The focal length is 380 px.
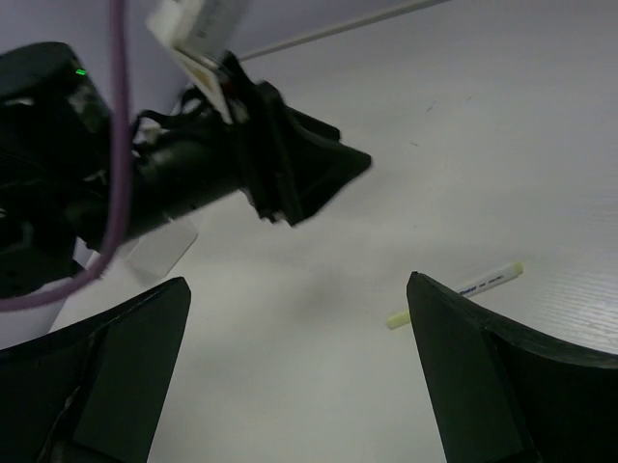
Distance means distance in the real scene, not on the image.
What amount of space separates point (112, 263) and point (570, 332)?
70.8cm

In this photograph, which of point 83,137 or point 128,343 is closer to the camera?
point 128,343

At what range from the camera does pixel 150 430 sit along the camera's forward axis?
113mm

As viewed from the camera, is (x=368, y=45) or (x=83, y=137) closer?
(x=83, y=137)

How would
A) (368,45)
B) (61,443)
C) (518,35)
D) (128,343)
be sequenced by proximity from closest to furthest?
(61,443), (128,343), (518,35), (368,45)

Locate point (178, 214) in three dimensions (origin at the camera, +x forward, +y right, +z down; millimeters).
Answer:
(260, -91, -13)

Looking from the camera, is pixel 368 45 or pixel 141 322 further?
pixel 368 45

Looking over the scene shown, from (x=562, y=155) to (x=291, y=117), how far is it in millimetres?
248

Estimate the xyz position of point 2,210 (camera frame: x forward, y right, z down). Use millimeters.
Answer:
(208, -170, -13)

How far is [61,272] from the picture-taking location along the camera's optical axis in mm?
240

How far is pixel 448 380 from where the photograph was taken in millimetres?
106

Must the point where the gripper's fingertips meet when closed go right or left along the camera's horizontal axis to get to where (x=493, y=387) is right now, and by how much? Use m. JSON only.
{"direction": "right", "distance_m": 0.044}

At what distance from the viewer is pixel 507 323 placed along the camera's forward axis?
0.093 metres

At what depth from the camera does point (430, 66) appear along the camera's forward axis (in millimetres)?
473

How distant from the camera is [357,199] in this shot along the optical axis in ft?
1.444

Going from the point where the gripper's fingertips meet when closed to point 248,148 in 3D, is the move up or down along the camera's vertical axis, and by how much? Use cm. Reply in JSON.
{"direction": "up", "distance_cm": 7.4}

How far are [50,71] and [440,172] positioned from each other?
33.5cm

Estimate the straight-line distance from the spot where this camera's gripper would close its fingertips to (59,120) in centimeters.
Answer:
15.2

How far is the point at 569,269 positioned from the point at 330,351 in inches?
8.46

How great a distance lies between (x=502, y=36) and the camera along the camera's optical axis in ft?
1.413

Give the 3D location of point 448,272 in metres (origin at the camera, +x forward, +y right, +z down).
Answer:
(0.341, 0.123, 0.034)

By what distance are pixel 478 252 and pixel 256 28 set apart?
0.666m

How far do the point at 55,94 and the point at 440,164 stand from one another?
1.103 ft

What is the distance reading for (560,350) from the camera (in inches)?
2.90

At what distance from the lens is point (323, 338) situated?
0.382 metres

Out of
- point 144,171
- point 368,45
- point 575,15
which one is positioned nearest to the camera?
point 144,171

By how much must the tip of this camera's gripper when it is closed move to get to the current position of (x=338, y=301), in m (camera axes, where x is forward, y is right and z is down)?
(0.243, 0.034, 0.050)
